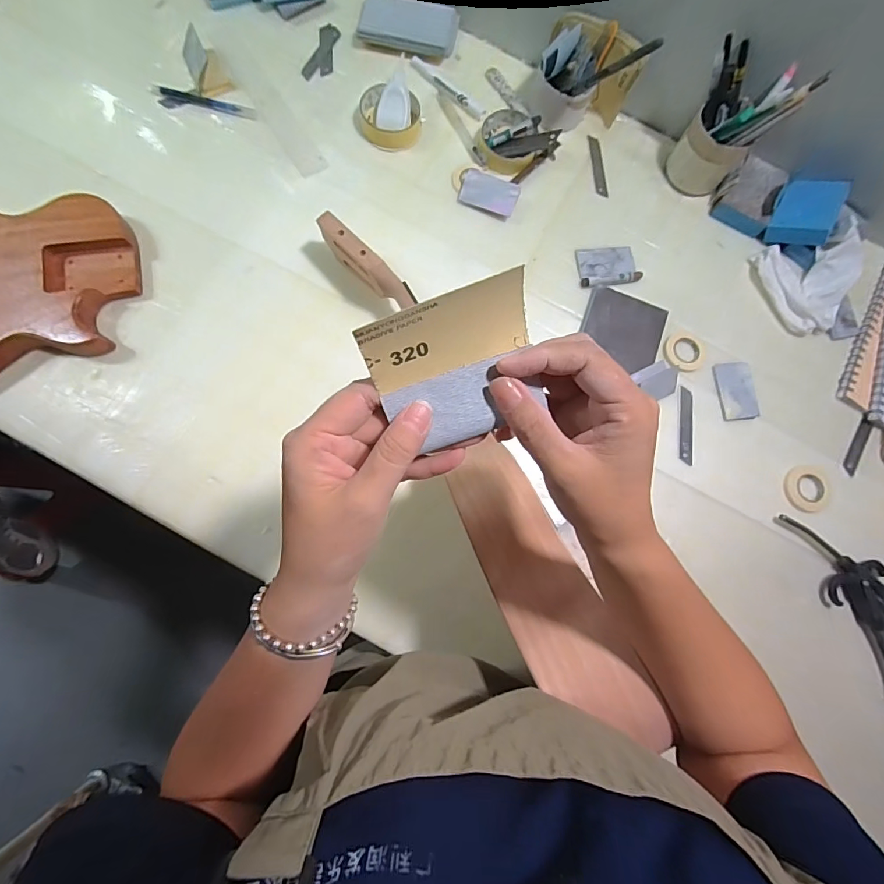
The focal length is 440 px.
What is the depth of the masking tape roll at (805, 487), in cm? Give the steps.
Endpoints: (806, 467), (806, 513)
Real span ≈ 5.7 cm
Span in pixels = 513 - 467 = 46 px
Depth = focal length × real span / span in pixels = 440 × 5.7 / 46 = 54.5 cm
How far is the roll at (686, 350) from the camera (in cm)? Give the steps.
Endpoints: (663, 352), (703, 352)
Real span ≈ 5.0 cm
Span in pixels = 703 - 663 = 40 px
Depth = focal length × real span / span in pixels = 440 × 5.0 / 40 = 55.0 cm
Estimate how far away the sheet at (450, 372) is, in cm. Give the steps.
Endpoints: (352, 334), (523, 270)
Real span ≈ 8.8 cm
Span in pixels = √((523 - 352)² + (334 - 270)²) = 183 px
Depth = focal length × real span / span in pixels = 440 × 8.8 / 183 = 21.2 cm
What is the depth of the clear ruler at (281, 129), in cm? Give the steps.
Endpoints: (242, 70), (314, 174)
Real span ≈ 16.9 cm
Span in pixels = √((314 - 242)² + (174 - 70)²) = 126 px
Depth = focal length × real span / span in pixels = 440 × 16.9 / 126 = 59.0 cm
